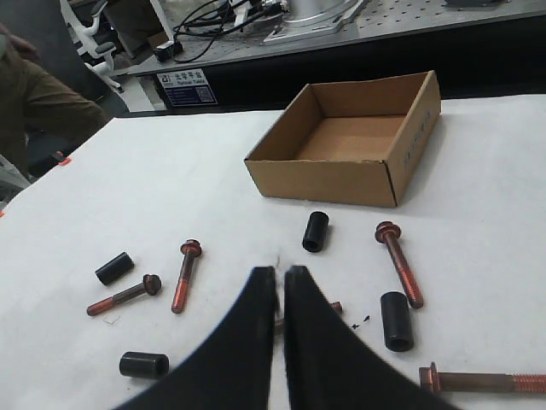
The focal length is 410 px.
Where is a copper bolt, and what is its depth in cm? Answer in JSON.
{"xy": [190, 248], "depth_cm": 39.5}
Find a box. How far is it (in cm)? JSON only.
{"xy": [345, 144], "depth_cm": 46.4}
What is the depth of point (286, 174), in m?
0.40
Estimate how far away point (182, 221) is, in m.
0.46
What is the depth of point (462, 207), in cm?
33.9
